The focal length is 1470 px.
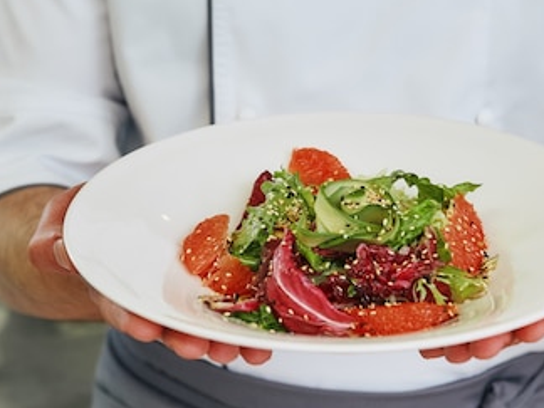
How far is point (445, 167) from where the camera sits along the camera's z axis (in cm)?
105

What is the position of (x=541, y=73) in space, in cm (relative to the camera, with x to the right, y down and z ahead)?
(22, -11, 118)

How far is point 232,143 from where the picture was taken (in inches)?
41.4

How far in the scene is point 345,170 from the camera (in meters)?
1.04

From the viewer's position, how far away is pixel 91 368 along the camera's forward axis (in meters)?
1.67

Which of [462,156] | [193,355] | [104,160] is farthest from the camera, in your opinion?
[104,160]

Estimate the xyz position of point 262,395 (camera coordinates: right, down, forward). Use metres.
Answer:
(-0.01, 0.15, 1.12)

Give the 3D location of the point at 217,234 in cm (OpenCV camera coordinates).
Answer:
(-4, 2, 98)

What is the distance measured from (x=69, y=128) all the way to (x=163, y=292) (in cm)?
36

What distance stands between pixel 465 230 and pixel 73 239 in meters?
0.25

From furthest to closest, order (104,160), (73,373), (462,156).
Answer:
1. (73,373)
2. (104,160)
3. (462,156)

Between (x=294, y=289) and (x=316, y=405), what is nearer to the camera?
(x=294, y=289)

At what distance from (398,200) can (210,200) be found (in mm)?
141

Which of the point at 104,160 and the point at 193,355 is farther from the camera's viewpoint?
the point at 104,160

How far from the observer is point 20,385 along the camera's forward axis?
5.28 ft

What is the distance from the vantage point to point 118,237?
94cm

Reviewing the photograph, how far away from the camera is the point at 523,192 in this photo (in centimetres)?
100

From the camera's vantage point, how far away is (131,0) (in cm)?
120

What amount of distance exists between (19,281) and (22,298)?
4 centimetres

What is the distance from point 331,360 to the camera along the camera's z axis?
111cm

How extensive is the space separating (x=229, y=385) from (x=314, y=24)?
29 cm

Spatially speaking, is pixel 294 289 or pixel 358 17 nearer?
pixel 294 289

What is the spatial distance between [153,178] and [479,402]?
35 centimetres
